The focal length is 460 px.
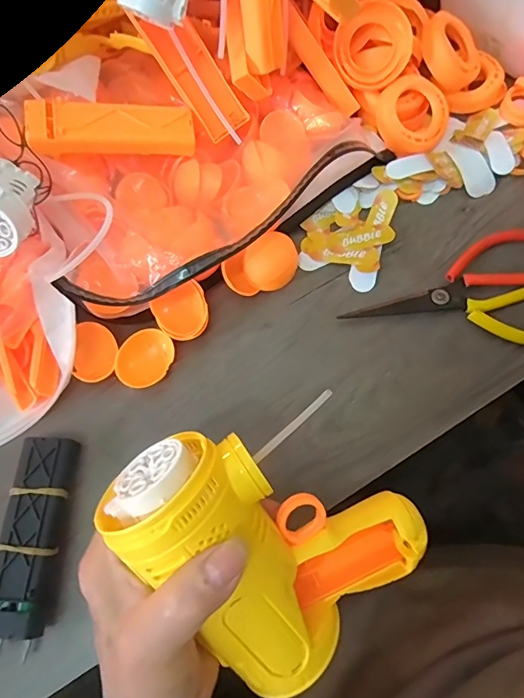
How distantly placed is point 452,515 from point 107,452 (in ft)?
0.941

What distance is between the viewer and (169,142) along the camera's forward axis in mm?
327

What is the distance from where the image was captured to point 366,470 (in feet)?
0.997

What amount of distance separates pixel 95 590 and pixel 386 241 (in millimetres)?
290

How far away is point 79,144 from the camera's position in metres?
0.311

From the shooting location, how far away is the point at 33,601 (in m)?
0.255

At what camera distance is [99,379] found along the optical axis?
1.020 feet

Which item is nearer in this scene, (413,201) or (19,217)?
(19,217)

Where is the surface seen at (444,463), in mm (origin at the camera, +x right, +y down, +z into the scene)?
(168, 106, 424)

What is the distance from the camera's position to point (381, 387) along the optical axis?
1.035 feet

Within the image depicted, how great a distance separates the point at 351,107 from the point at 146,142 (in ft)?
0.529

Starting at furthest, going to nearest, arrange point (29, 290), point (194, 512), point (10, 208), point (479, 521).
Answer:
point (479, 521) > point (29, 290) > point (10, 208) > point (194, 512)

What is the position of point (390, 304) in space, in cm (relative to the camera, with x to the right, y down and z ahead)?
(9.2, -3.2, 32.9)

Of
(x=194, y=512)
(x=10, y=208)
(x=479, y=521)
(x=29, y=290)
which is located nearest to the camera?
(x=194, y=512)

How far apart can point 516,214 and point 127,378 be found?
315mm

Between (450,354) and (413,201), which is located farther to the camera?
(413,201)

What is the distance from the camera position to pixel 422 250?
34.7 centimetres

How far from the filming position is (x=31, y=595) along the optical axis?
255 mm

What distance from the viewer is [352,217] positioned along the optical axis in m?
0.354

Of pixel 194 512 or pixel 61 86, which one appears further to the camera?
pixel 61 86

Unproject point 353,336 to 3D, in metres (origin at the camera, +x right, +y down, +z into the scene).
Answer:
(0.064, -0.008, 0.322)

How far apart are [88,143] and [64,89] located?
0.052m

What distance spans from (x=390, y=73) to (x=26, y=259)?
0.996 ft
